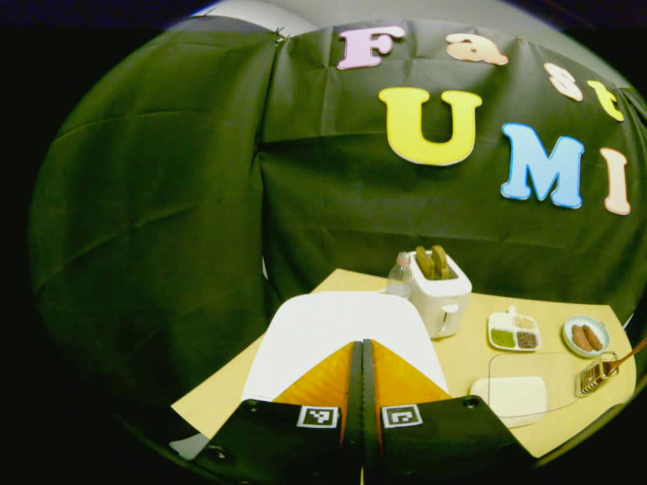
point x=275, y=156 range from camera:
0.869 m.
point x=296, y=257 range from camera:
0.983 m.
point x=465, y=205 range from camera:
0.647 m.
point x=437, y=310 range from camera:
0.455 m.
point x=375, y=240 range from camera:
0.823 m.
